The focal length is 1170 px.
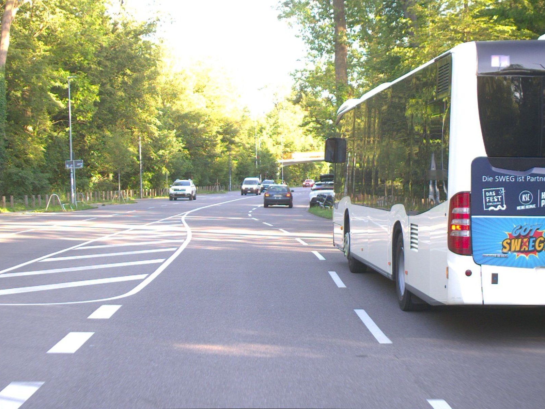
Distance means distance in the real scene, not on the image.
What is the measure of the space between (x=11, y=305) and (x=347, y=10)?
38.7 m

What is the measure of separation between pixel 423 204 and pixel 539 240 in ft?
10.7

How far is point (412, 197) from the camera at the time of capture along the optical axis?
14.0 metres

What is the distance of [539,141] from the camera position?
10.1 m

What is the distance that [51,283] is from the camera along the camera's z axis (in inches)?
732

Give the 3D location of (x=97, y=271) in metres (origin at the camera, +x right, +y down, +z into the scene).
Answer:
(-3.15, 1.20, 21.00)

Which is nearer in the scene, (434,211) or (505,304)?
(505,304)

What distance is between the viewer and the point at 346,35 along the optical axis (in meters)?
52.0

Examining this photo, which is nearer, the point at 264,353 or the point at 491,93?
the point at 491,93

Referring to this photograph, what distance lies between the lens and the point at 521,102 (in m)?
10.2

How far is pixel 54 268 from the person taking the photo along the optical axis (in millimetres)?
21735

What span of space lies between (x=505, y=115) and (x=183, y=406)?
3839 mm

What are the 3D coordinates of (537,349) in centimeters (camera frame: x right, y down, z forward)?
(260, 141, 1151)

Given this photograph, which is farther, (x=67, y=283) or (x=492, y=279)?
(x=67, y=283)

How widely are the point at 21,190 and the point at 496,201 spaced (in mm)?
68793

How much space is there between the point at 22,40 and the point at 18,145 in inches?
298

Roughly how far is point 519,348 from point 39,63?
69.9 metres

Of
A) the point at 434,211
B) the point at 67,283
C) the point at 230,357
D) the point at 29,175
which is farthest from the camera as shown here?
the point at 29,175

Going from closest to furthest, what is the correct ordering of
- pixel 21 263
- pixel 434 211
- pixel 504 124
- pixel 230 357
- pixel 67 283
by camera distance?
pixel 504 124, pixel 230 357, pixel 434 211, pixel 67 283, pixel 21 263

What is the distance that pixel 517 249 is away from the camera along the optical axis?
10121mm

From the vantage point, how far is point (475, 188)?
10.2 metres

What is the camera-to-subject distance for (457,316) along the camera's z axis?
429 inches

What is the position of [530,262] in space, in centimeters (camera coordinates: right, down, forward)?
(223, 50, 1014)
